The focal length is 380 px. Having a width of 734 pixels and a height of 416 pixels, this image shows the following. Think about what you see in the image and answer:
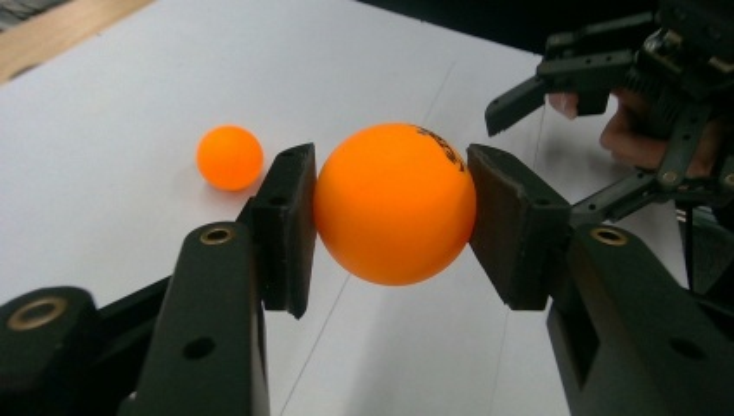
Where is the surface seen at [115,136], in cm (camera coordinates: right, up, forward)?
(-17.8, 5.1, 26.3)

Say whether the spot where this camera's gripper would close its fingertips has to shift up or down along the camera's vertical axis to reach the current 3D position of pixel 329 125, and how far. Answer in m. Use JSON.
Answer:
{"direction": "up", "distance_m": 0.060}

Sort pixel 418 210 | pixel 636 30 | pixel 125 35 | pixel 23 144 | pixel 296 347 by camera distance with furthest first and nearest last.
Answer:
pixel 125 35 > pixel 23 144 > pixel 636 30 > pixel 296 347 > pixel 418 210

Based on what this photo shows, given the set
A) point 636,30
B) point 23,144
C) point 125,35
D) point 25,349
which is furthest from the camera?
point 125,35

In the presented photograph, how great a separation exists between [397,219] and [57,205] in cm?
24.5

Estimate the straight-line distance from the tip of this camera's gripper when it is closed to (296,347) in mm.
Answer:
120

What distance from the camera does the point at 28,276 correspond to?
0.644 ft

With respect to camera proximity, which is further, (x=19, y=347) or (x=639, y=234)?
(x=639, y=234)

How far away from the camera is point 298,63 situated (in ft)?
1.128

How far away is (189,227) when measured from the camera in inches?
8.89

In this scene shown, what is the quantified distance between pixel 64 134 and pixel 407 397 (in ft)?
0.922

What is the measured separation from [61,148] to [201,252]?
262mm

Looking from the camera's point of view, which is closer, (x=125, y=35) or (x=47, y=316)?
(x=47, y=316)

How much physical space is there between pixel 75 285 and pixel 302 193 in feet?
0.630

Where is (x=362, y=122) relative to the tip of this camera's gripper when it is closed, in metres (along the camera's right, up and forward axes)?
(-0.008, 0.065, 0.196)

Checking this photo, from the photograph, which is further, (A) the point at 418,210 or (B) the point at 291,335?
(B) the point at 291,335

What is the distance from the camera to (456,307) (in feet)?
0.705

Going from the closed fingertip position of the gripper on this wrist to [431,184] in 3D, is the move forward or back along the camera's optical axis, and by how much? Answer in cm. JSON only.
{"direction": "back", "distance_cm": 3.5}

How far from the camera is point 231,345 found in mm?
47

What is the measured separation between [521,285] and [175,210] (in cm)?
21.8

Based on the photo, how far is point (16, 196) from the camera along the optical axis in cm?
22.4

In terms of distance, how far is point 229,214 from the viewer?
235 millimetres

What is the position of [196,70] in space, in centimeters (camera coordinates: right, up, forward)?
(-14.6, 11.8, 32.0)

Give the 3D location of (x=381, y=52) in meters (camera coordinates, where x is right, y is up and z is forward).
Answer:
(0.015, 0.154, 0.371)

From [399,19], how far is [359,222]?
1.328 feet

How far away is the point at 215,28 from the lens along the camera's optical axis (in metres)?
0.363

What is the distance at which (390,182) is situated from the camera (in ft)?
0.236
